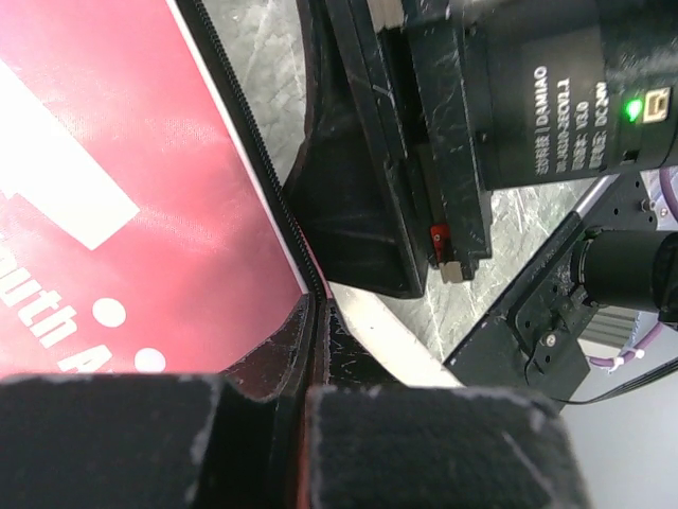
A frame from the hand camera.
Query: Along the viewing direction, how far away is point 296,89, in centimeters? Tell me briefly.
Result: Point 296,89 sits about 23.3 cm away.
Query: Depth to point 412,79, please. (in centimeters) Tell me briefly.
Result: 10.5 cm or so.
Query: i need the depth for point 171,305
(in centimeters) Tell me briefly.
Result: Estimated at 15.6 cm.
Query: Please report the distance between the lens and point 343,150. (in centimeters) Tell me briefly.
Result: Roughly 12.3 cm from the viewpoint.
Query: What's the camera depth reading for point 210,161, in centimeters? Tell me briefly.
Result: It's roughly 15.2 cm from the lens.
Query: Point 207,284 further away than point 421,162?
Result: Yes
